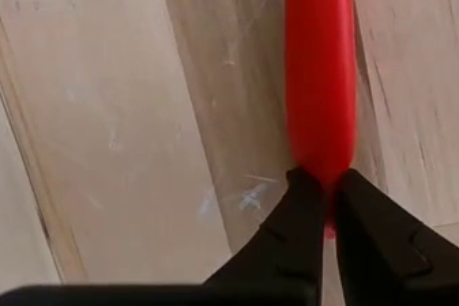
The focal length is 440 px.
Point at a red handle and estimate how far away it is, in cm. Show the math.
Pixel: (319, 17)
Edge pixels: (285, 29), (354, 29)
Size in the image = 354 - 285 = 69 px
True size ≈ 1.4 cm
Distance from the camera = focal length * true size / size in the image = 440 * 1.4 / 69 = 8.9 cm
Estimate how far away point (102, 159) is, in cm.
11.2
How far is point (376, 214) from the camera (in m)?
0.079
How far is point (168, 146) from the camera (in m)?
0.109
